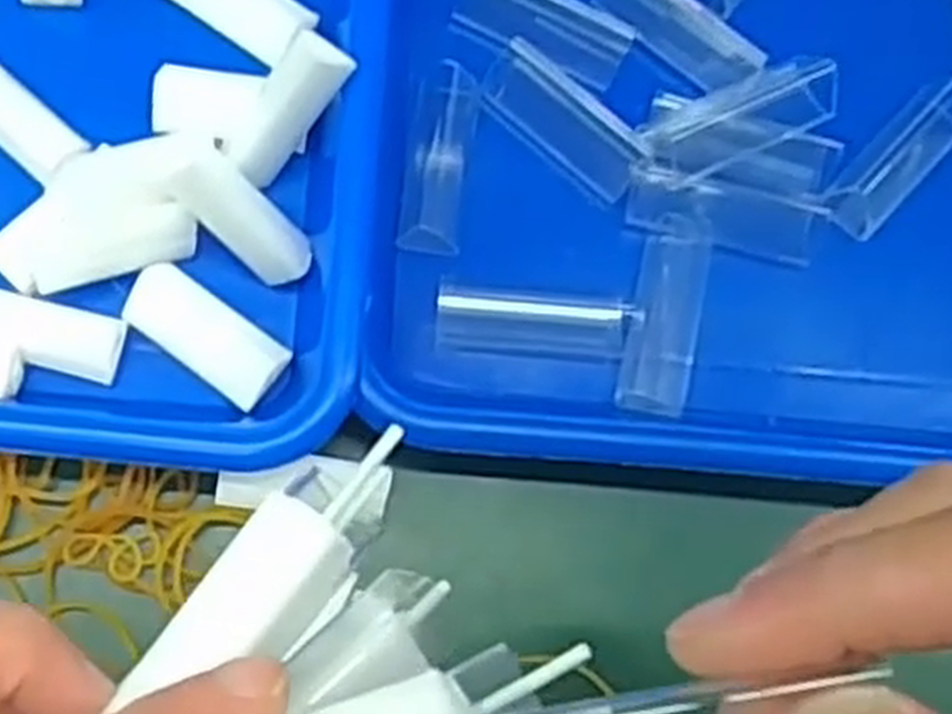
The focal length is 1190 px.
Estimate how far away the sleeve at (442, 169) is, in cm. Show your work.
Opposite edges: (454, 60), (424, 253)
Real size ≈ 5.8 cm
Size in pixels = √((454 − 424)² + (253 − 60)²) = 195 px
Distance from the camera = focal length × real size ÷ size in pixels = 1190 × 5.8 ÷ 195 = 35.4 cm
